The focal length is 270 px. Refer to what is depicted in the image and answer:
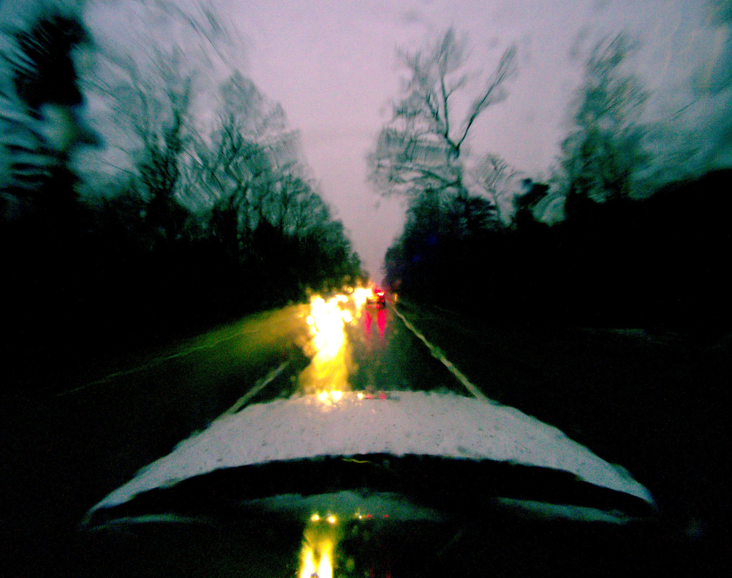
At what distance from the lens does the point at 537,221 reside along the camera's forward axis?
1617cm

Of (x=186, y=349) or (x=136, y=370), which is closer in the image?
(x=136, y=370)

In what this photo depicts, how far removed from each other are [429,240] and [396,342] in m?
24.6

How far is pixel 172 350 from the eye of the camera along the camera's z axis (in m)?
7.92

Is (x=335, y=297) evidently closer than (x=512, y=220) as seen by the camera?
No

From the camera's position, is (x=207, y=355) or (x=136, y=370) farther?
(x=207, y=355)

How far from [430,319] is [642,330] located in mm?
7568

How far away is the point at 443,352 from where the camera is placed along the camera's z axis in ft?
20.9

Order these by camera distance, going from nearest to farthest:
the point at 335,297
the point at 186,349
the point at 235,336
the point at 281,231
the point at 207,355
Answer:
the point at 207,355 → the point at 186,349 → the point at 235,336 → the point at 335,297 → the point at 281,231

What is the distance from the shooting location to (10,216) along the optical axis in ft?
51.2

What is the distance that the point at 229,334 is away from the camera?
10946 millimetres

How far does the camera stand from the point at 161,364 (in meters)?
6.53

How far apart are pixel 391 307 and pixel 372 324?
202cm

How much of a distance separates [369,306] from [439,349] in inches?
597

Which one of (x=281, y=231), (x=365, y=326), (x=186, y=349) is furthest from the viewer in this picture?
(x=281, y=231)

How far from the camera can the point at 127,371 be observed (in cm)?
569

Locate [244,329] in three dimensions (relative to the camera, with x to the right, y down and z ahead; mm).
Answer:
(-5703, 1878, 12337)

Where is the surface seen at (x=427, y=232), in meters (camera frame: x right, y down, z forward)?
(6.01, -5.86, 29.36)

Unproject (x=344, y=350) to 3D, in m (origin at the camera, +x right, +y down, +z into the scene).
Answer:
(-0.65, 1.54, 6.79)

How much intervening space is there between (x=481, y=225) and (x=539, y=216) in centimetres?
539

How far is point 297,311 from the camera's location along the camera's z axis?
2103cm

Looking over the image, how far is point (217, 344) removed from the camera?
8823 mm

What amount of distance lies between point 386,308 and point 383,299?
719mm
